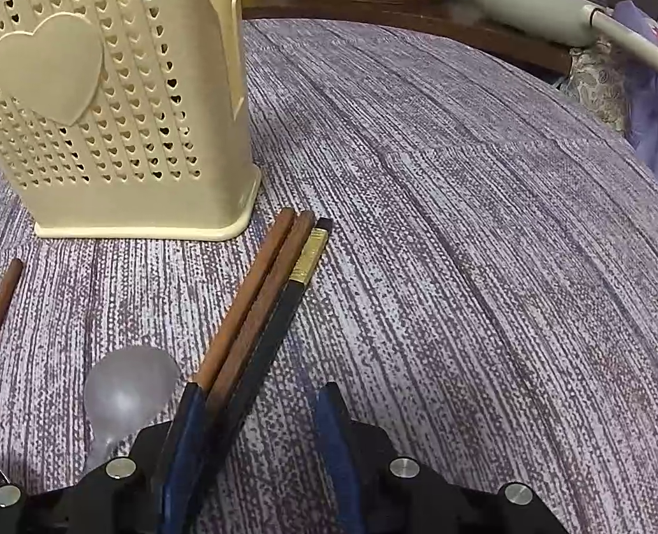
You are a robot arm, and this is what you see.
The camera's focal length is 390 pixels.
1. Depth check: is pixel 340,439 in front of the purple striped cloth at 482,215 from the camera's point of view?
Yep.
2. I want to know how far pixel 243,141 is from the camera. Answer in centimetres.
About 17.6 centimetres from the camera.
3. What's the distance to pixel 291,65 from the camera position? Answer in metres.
Estimated at 0.342 metres.
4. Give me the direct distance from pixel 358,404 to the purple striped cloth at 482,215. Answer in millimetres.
Around 126 millimetres.
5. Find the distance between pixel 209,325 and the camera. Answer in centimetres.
About 14.8 centimetres.
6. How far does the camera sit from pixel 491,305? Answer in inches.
It's roughly 6.3 inches from the lens.
